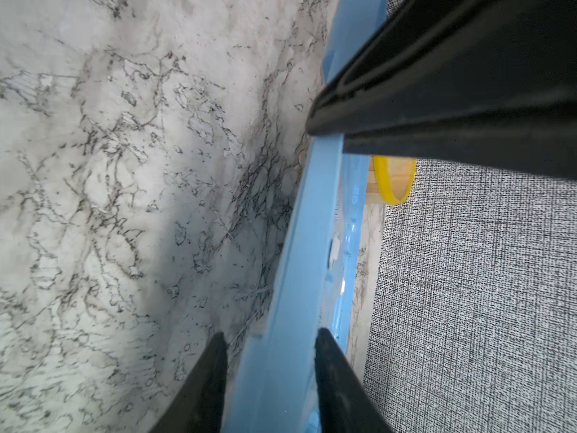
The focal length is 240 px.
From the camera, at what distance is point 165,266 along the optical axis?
167mm

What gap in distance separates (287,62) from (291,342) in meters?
0.256

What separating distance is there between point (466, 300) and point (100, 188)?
22.89 inches

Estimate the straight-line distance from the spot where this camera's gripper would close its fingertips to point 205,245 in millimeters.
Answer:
114

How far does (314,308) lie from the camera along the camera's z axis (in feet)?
0.271

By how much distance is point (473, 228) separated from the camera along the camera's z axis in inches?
19.47

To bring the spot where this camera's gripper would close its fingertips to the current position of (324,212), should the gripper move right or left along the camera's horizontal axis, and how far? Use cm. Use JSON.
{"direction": "right", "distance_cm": 2.2}

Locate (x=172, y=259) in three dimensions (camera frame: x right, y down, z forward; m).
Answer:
(-0.085, 0.029, 0.170)

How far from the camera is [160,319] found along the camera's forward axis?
16.7 centimetres

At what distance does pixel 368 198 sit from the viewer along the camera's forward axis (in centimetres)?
36.4

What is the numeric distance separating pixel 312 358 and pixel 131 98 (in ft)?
0.540

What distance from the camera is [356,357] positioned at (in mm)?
469

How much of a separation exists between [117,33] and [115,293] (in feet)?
0.482

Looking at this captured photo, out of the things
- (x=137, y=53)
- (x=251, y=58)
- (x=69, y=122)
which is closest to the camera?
(x=69, y=122)

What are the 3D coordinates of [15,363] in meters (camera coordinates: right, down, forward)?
(-0.136, 0.068, 0.111)

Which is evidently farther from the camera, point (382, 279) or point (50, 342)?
point (382, 279)

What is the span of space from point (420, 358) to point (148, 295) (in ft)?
1.745

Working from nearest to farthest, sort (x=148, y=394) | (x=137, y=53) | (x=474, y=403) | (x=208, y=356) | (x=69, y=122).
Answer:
(x=208, y=356), (x=69, y=122), (x=137, y=53), (x=148, y=394), (x=474, y=403)

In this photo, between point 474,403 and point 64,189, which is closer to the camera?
point 64,189

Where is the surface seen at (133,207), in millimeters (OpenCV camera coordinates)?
(-100, -5, 147)

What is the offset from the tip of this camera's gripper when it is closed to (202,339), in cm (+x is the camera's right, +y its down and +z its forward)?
(-6.2, 4.7, 10.0)

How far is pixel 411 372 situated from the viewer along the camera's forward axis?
19.97 inches

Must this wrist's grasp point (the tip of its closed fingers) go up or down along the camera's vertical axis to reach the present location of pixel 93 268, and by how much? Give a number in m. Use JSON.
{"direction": "up", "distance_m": 0.019}

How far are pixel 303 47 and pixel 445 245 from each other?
1.467 feet

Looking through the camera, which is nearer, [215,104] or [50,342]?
[50,342]

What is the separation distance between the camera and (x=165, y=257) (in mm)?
166

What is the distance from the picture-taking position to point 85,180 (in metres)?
0.126
